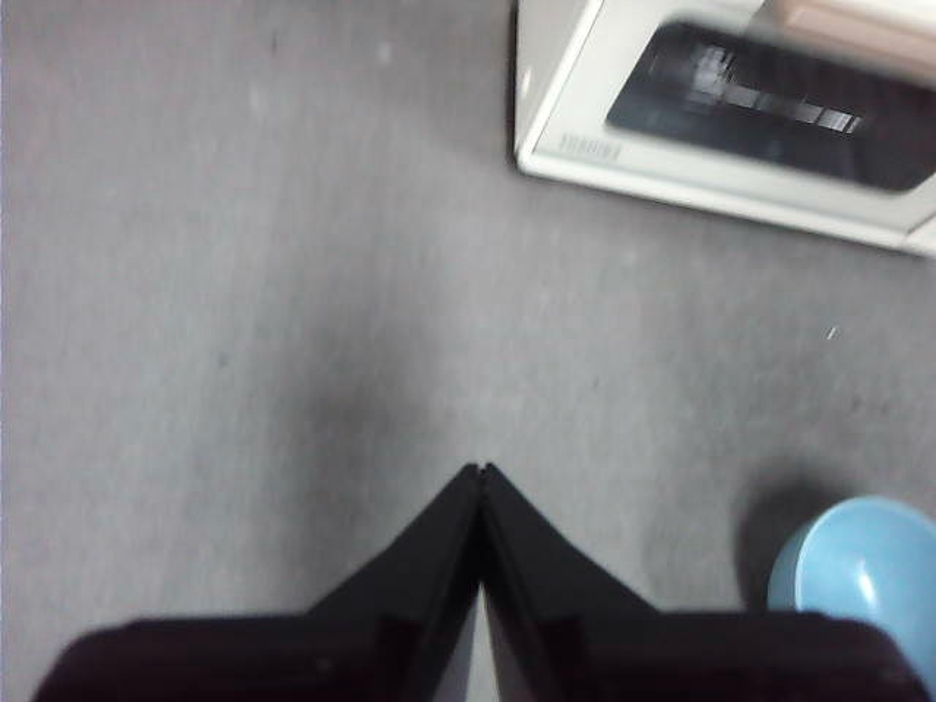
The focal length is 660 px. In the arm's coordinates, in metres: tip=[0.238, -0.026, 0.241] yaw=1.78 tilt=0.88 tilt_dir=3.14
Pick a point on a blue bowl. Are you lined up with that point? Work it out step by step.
Blue bowl: at (863, 562)
Spot straight below the gripper: (363, 635)
Error right in the picture: about 0.286 m
Error up in the picture: about 0.043 m
Picture right, in the arm's axes = (cos(yaw), sin(yaw)) = (cos(1.78), sin(1.78)) = (-0.208, 0.978)
Picture up, in the arm's axes = (-sin(yaw), cos(yaw)) = (-0.978, -0.208)
Move = error right * picture right + error up * picture up = 0.286 * (-0.208, 0.978) + 0.043 * (-0.978, -0.208) = (-0.102, 0.271) m
New position = tip + move = (0.238, -0.026) + (-0.102, 0.271) = (0.136, 0.245) m
Distance to move = sqrt((-0.102)^2 + 0.271^2) = 0.290 m
Lined up (within 0.02 m)? 0.290 >= 0.02, so no
